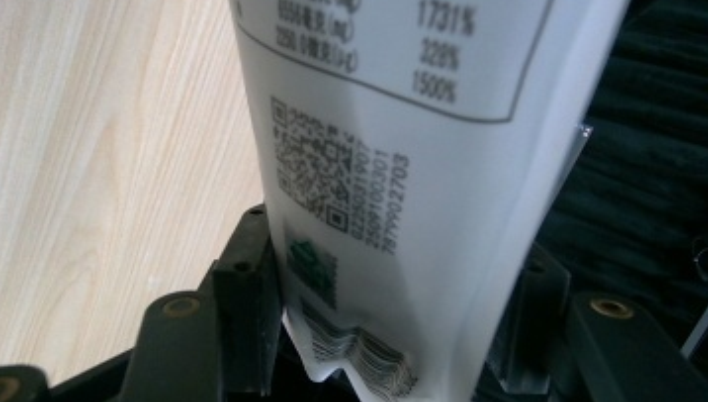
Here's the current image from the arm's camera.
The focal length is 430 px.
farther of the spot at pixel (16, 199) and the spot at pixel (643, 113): spot at pixel (643, 113)
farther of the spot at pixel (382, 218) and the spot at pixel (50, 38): spot at pixel (50, 38)
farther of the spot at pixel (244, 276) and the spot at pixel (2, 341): spot at pixel (2, 341)
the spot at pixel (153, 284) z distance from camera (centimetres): 31
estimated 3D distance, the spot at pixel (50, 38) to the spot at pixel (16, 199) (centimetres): 7
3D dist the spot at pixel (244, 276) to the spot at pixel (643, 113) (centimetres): 185
